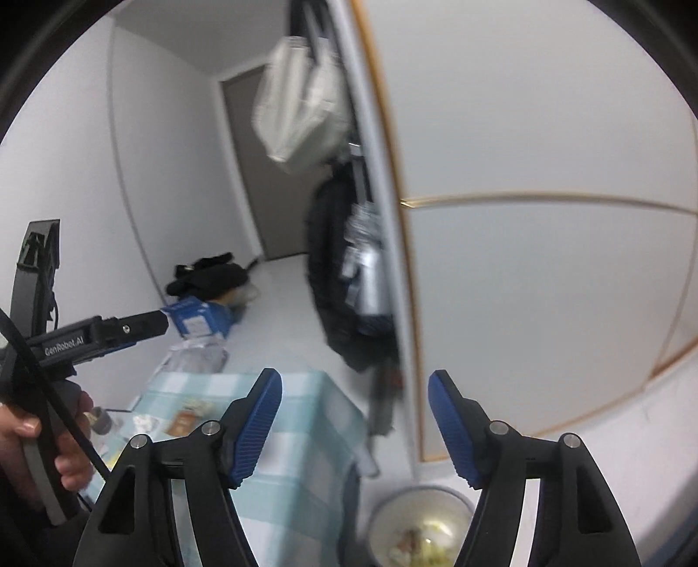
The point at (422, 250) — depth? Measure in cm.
29.8 cm.
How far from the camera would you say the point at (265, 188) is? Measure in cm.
231.5 cm.
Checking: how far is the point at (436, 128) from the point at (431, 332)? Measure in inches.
10.1 in.
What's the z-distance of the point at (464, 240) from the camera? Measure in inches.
11.4 in.
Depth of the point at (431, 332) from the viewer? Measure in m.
0.355 m.
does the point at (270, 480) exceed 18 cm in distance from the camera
Yep.
